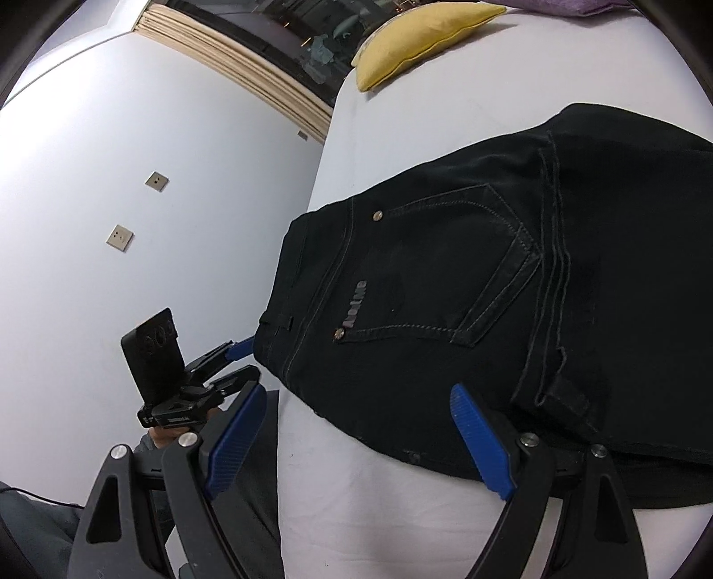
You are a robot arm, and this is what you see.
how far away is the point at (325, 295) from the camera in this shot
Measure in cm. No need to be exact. around 31 cm
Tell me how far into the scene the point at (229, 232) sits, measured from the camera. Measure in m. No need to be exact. around 1.31 m
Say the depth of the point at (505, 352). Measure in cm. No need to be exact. around 15 cm
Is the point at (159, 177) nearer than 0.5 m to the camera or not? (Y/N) N
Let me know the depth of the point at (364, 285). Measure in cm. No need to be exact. around 27 cm
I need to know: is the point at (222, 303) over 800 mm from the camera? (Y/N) Y
